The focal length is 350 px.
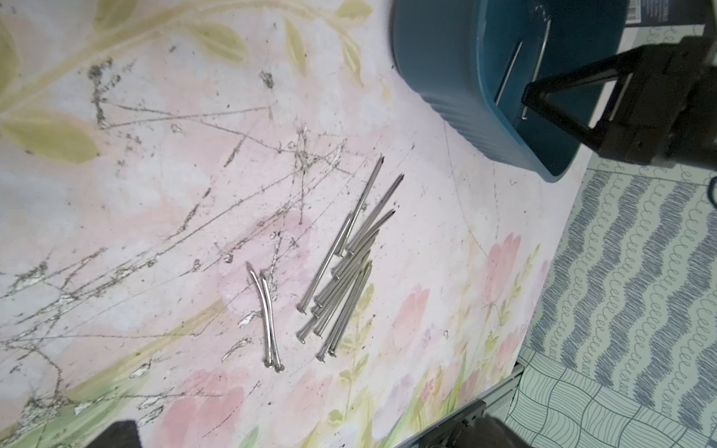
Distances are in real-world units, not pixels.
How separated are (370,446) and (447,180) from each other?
274 mm

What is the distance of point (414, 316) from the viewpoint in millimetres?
372

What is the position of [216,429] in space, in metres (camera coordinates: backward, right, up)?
(-0.212, -0.092, -0.125)

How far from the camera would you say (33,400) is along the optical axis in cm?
13.0

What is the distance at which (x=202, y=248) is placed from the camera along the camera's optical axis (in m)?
0.174

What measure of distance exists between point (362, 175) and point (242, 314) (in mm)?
121

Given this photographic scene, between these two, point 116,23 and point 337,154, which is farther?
point 337,154

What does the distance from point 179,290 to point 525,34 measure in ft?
1.227

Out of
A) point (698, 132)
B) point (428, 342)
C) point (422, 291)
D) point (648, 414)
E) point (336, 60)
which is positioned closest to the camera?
point (336, 60)

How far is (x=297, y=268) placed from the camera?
22.9 cm

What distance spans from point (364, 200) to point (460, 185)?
0.142 meters

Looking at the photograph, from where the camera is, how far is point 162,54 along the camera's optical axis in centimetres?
13.9

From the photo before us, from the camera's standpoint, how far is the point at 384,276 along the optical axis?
1.017 ft

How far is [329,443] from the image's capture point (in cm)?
31.6

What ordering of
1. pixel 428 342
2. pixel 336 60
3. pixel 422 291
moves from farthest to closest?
pixel 428 342, pixel 422 291, pixel 336 60

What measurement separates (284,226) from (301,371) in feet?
0.373

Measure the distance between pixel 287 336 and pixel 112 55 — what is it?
7.12 inches

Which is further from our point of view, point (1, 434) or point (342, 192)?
point (342, 192)

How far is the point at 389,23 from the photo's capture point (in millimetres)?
234

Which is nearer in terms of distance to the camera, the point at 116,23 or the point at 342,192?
the point at 116,23

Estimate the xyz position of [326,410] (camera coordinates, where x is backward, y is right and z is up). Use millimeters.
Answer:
(-298, -29, -151)

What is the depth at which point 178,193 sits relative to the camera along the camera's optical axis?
15.7 cm

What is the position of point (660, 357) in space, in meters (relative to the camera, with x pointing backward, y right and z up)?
(-0.678, 0.504, -0.216)
